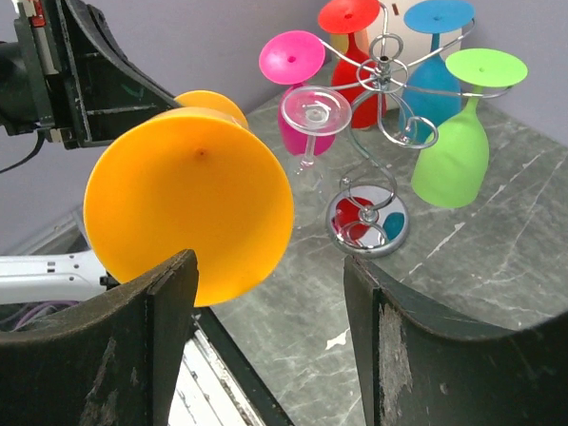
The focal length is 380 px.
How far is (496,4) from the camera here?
2.157ft

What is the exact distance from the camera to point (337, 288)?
0.617m

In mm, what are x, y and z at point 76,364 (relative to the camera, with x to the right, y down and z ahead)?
(-36, 26, 64)

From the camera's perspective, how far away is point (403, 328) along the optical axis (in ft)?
0.253

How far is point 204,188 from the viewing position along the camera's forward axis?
0.156 metres

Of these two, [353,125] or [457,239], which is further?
[457,239]

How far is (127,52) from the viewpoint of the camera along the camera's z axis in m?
0.640

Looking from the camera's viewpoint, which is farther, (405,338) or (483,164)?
(483,164)

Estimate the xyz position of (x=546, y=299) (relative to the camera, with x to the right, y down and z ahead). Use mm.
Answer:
(402, 132, 565)

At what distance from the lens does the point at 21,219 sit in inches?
28.04

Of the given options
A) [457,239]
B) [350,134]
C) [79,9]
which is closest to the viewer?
[79,9]

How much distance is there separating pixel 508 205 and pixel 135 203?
683mm

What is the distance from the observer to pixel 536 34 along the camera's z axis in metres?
0.635

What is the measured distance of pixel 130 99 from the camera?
9.99 inches

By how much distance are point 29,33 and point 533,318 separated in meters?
0.678

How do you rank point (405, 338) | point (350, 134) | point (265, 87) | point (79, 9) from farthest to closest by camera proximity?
point (265, 87) → point (350, 134) → point (79, 9) → point (405, 338)

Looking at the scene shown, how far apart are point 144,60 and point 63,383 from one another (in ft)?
2.330

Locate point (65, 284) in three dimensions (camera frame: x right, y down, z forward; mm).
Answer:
(-284, 93, 482)

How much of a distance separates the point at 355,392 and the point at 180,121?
0.512 metres

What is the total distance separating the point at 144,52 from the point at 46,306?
47.7 cm

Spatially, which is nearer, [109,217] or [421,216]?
[109,217]

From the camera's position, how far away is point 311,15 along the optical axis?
85.1 centimetres

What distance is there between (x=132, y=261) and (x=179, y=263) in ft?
0.116
